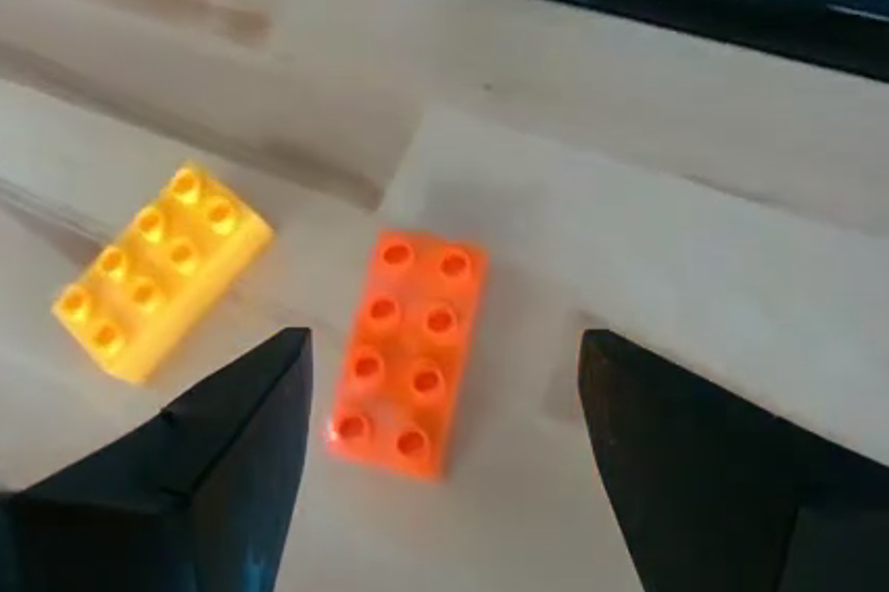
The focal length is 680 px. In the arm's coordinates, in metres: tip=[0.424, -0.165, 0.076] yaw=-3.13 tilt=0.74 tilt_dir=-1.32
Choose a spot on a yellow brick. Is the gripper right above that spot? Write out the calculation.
Yellow brick: pixel (157, 278)
Where the gripper would land: (500, 422)
Error right in the image ≈ -0.098 m
Error up in the image ≈ 0.042 m
Image right, in the arm's axes = (cos(yaw), sin(yaw)) = (cos(-3.13), sin(-3.13)) = (-1.000, -0.012)
Image up, in the arm's axes = (-sin(yaw), cos(yaw)) = (0.012, -1.000)
Move = error right × image right + error up × image up = -0.098 × (-1.000, -0.012) + 0.042 × (0.012, -1.000) = (0.099, -0.041) m
Goal = tip + move = (0.424, -0.165) + (0.099, -0.041) = (0.523, -0.206) m
Distance to move = √(0.099² + (-0.041)²) = 0.107 m
Lined up (within 0.02 m)? 0.107 ≥ 0.02, so no
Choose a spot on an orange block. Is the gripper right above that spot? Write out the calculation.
Orange block: pixel (389, 426)
Where the gripper would land: (500, 422)
Error right in the image ≈ -0.027 m
Error up in the image ≈ -0.003 m
Image right, in the arm's axes = (cos(yaw), sin(yaw)) = (cos(-3.13), sin(-3.13)) = (-1.000, -0.012)
Image up, in the arm's axes = (-sin(yaw), cos(yaw)) = (0.012, -1.000)
Move = error right × image right + error up × image up = -0.027 × (-1.000, -0.012) + (-0.003) × (0.012, -1.000) = (0.027, 0.003) m
Goal = tip + move = (0.424, -0.165) + (0.027, 0.003) = (0.451, -0.162) m
Distance to move = √(0.027² + 0.003²) = 0.027 m
Lined up (within 0.02 m)? 0.027 ≥ 0.02, so no
